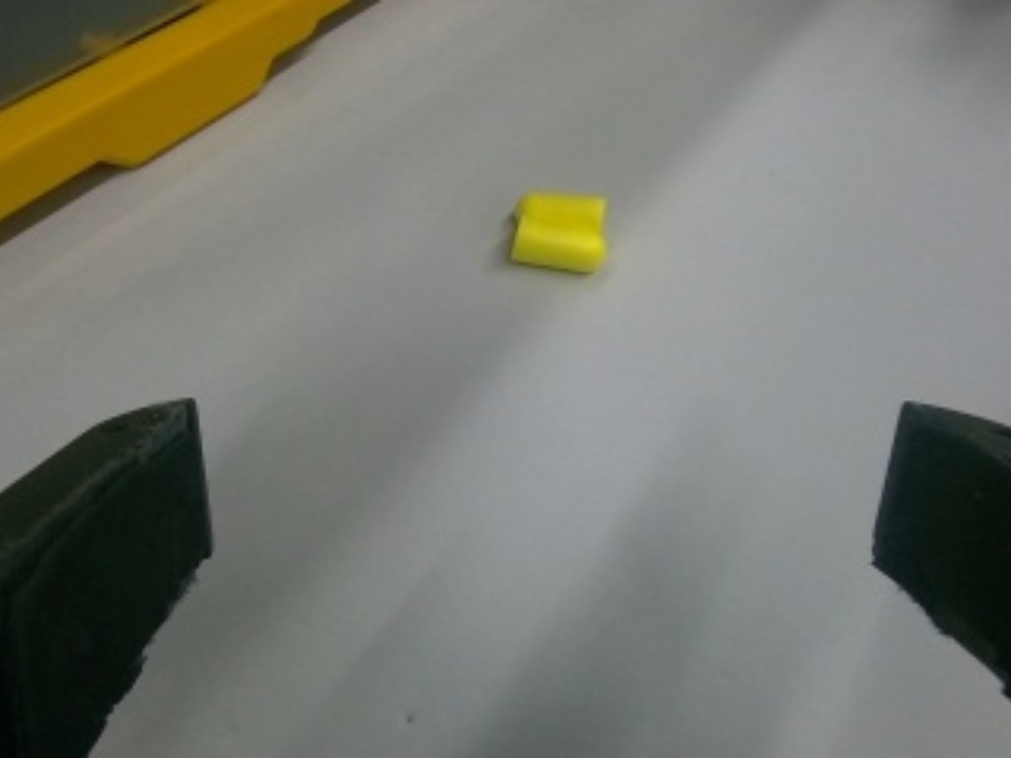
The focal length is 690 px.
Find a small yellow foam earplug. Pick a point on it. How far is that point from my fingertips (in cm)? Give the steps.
Where the fingertips would meet: pixel (538, 425), depth ≈ 11.4 cm
Small yellow foam earplug: pixel (560, 219), depth ≈ 18.7 cm
Ahead = object depth - fingertip depth = 18.7 - 11.4 = 7.3 cm
Right of the fingertips ≈ 1.2 cm
Down from the fingertips ≈ -5.1 cm
Total distance = √(ahead² + right² + down²) = √(7.3² + 1.2² + (-5.1)²) = 9.0 cm
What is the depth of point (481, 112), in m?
0.228
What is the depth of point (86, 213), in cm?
19.3
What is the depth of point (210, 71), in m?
0.202
